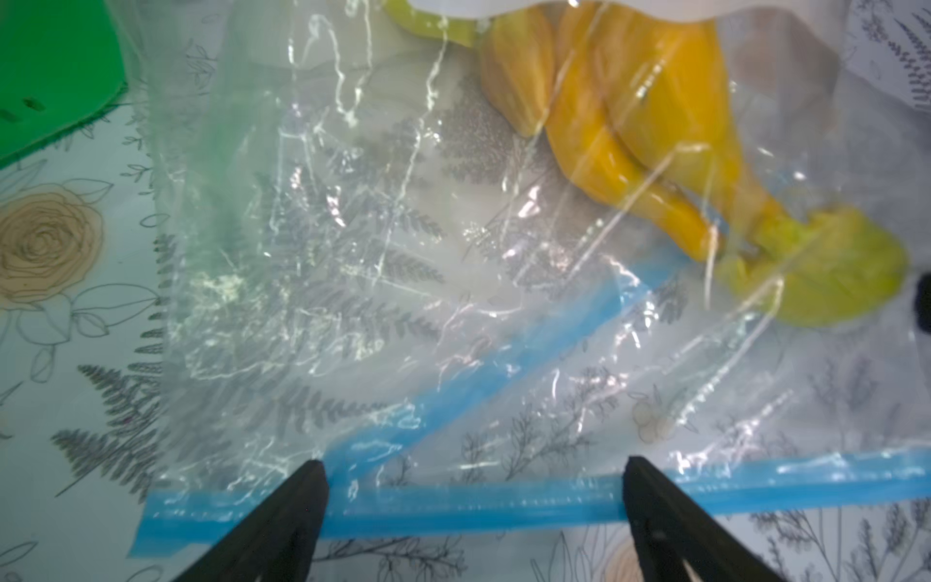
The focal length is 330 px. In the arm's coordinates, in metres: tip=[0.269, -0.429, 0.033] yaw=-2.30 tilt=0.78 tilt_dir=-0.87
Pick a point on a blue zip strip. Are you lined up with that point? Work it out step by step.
Blue zip strip: at (478, 498)
Spot straight below the gripper: (463, 462)
Offset right in the image ≈ 0.005 m
Offset up in the image ≈ -0.010 m
Image right, in the arm's axes = (cos(yaw), sin(yaw)) = (cos(-2.30), sin(-2.30)) = (-0.666, -0.746)
Image up, in the arm's axes = (-sin(yaw), cos(yaw)) = (0.746, -0.666)
Move = offset right × image right + offset up × image up = 0.005 × (-0.666, -0.746) + (-0.010) × (0.746, -0.666) = (-0.011, 0.003) m
New position = tip + move = (0.269, -0.429) + (-0.011, 0.003) = (0.258, -0.426) m
Distance to move = √((-0.011)² + 0.003²) = 0.011 m
Lined up (within 0.02 m)? 0.011 < 0.02, so yes
